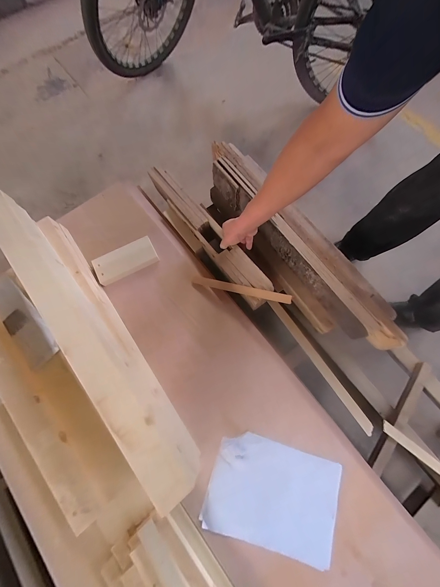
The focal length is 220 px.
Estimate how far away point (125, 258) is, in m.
0.66
